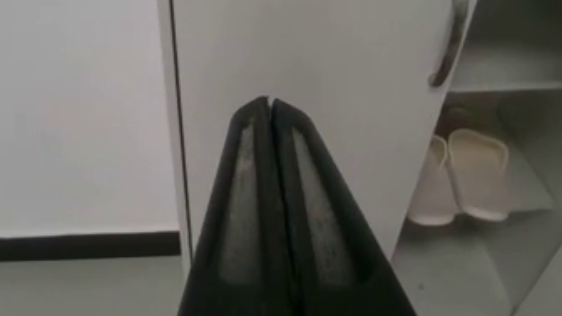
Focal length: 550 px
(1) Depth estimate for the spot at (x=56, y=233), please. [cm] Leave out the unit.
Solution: 99.3
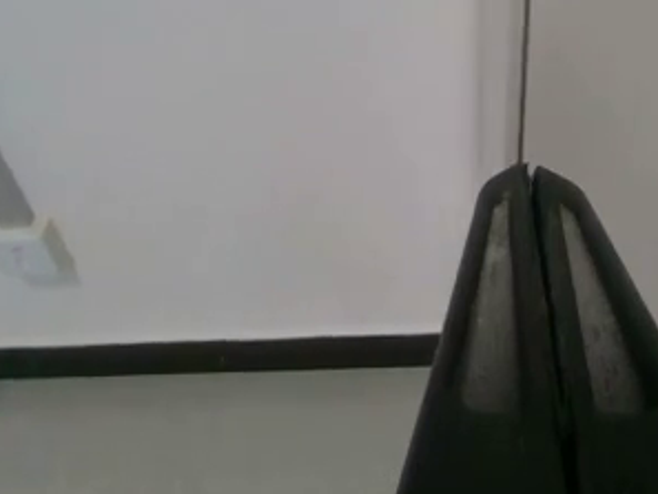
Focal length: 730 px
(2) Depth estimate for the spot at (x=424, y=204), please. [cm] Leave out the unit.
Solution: 88.5
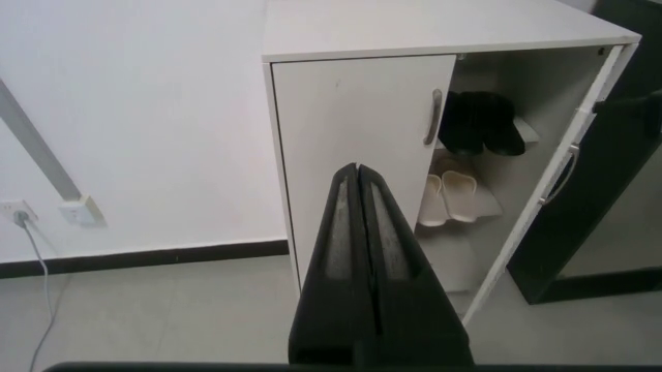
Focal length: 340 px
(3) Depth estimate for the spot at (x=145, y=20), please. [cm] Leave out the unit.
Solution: 63.5
